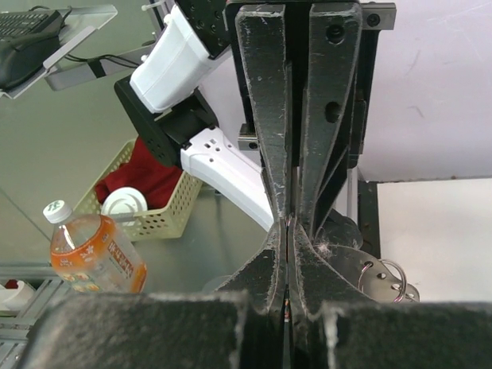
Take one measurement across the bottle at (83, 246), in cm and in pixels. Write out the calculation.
Actual size ≈ 11.8 cm
Edge pixels: (50, 246), (134, 248)
Size in pixels = √((134 − 50)² + (248 − 246)²) = 84 px
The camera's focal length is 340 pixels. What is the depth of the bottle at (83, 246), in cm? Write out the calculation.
Distance = focal length × actual size ÷ size in pixels = 340 × 11.8 ÷ 84 = 47.8 cm
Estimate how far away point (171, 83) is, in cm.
36.6
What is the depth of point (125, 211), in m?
0.678
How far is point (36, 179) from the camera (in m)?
1.248
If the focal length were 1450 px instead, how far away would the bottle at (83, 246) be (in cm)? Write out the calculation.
Distance = focal length × actual size ÷ size in pixels = 1450 × 11.8 ÷ 84 = 203.7 cm
